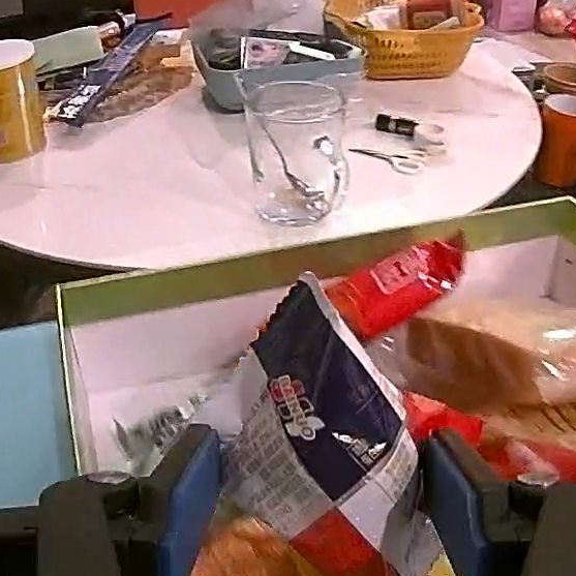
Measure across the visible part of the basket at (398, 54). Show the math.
Real span ≈ 17.7 cm
Edges: (339, 34), (479, 34)
Apparent span = 479 - 339 = 140 px
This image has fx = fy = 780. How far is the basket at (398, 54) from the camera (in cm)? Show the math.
Distance from the camera = focal length × real span / apparent span = 780 × 17.7 / 140 = 98.6 cm
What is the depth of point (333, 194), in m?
0.677
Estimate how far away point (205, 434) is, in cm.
13.9
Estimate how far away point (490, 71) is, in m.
1.017
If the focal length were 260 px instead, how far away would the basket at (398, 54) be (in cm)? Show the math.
Distance from the camera = focal length × real span / apparent span = 260 × 17.7 / 140 = 32.9 cm
